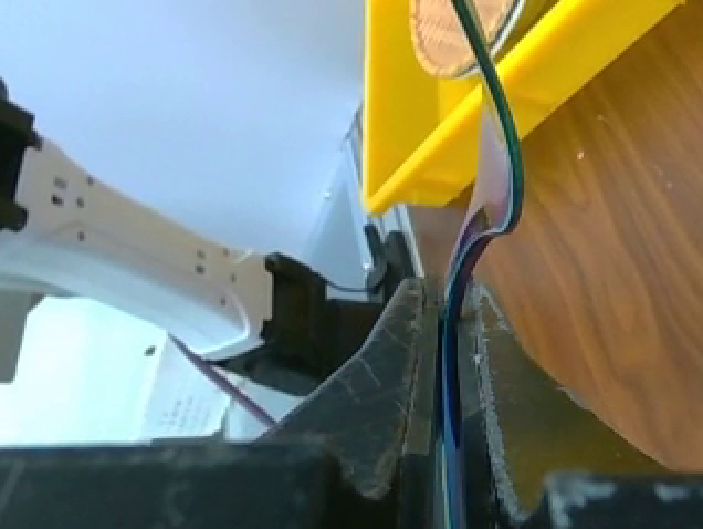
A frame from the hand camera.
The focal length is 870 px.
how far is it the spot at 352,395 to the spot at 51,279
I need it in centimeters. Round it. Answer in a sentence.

The distance of the spot at 352,395 from the spot at 51,279 is about 44 centimeters.

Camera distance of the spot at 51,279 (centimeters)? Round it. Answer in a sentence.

From the lens, the spot at 51,279 is about 50 centimeters away.

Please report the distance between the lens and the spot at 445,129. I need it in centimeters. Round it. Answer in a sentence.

Along the camera's viewing axis, the spot at 445,129 is 52 centimeters out.

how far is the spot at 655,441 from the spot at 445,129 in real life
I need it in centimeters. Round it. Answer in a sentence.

The Euclidean distance from the spot at 445,129 to the spot at 655,441 measures 22 centimeters.

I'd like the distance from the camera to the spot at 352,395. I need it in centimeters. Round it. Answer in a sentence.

Relative to the camera, the spot at 352,395 sits at a depth of 9 centimeters.

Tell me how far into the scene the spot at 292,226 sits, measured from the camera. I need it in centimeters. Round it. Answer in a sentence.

From where the picture was taken, the spot at 292,226 is about 98 centimeters away.

